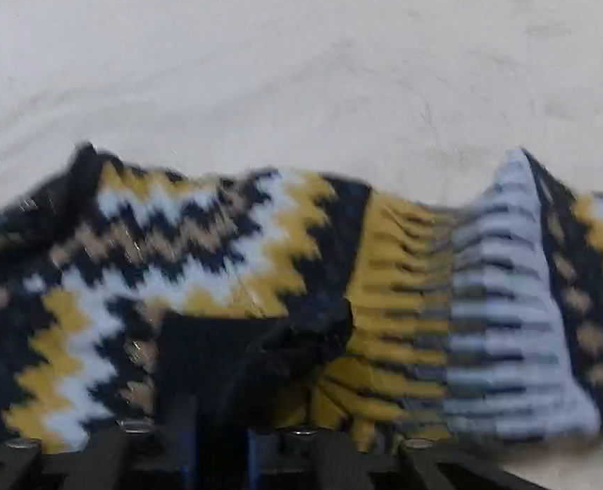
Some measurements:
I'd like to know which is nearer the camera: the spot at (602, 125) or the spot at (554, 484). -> That's the spot at (554, 484).
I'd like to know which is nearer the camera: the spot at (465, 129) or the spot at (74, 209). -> That's the spot at (74, 209).
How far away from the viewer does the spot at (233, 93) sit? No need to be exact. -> 0.32 m or so.
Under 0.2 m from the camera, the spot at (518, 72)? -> Nope
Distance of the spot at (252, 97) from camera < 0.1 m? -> Nope
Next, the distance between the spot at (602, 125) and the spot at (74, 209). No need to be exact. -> About 0.30 m.
